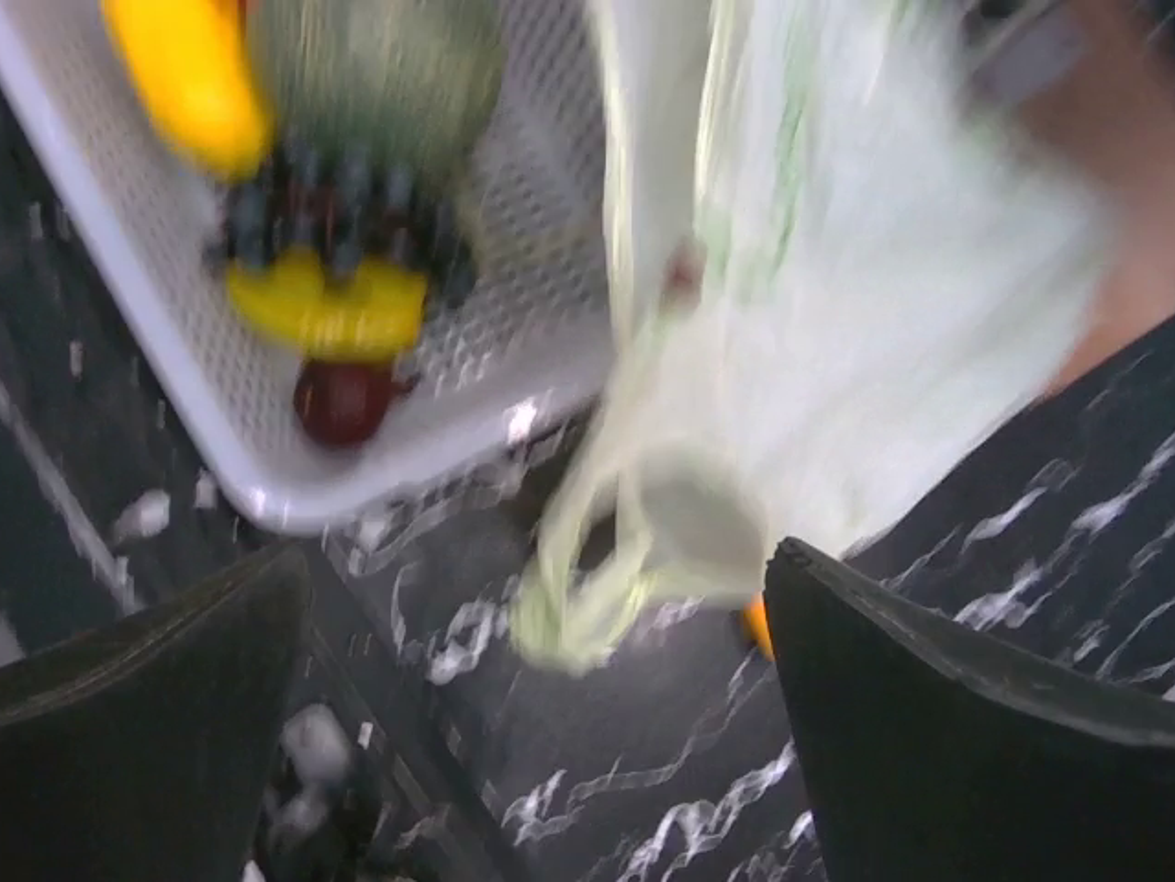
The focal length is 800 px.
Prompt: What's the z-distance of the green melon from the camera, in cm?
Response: 33.1 cm, roughly.

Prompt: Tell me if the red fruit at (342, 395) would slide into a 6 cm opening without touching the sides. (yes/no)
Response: Yes

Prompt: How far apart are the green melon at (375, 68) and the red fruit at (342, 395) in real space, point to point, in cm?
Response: I'd say 14.5 cm.

